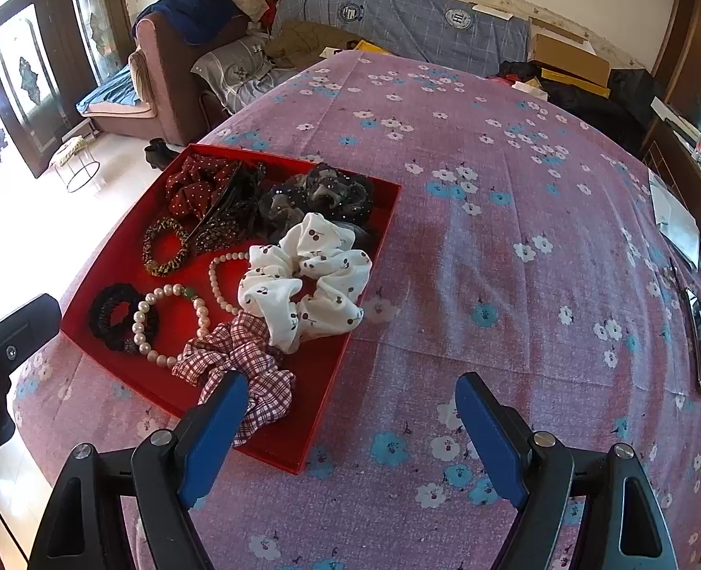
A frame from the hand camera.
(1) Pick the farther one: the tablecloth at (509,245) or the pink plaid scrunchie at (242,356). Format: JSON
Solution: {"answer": "tablecloth"}
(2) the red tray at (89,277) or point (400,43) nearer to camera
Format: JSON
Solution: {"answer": "red tray at (89,277)"}
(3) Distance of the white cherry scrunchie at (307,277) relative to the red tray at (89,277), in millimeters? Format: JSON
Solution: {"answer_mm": 203}
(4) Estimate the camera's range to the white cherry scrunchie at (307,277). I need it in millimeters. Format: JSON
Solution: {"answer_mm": 201}
